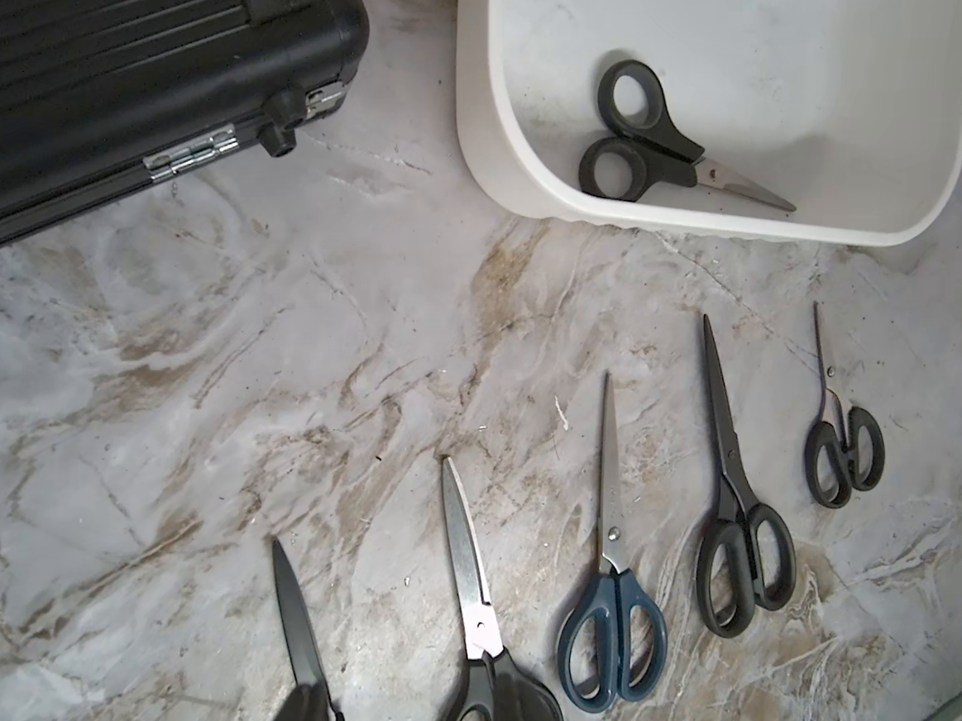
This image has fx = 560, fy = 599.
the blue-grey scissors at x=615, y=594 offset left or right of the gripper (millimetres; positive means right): +105
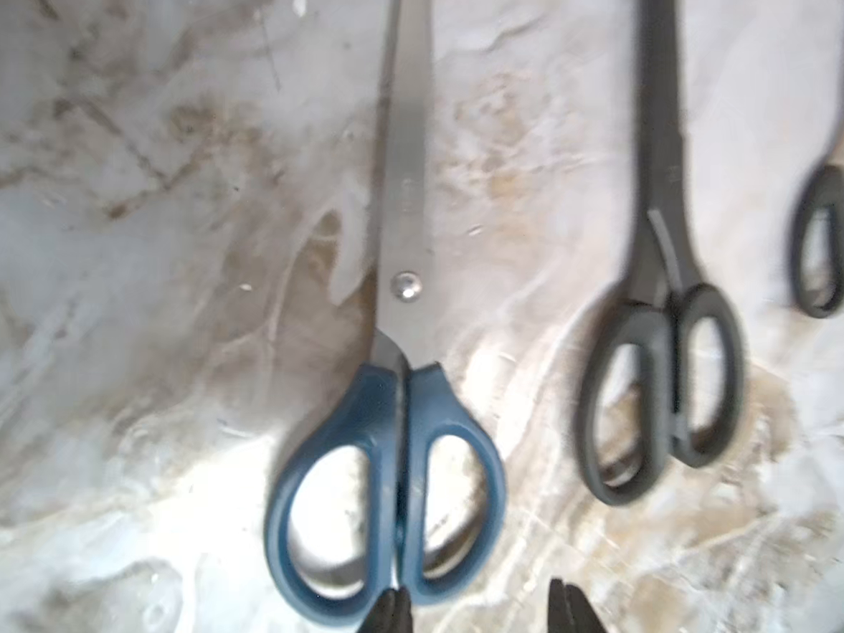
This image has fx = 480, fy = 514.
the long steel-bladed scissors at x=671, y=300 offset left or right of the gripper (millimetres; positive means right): +57
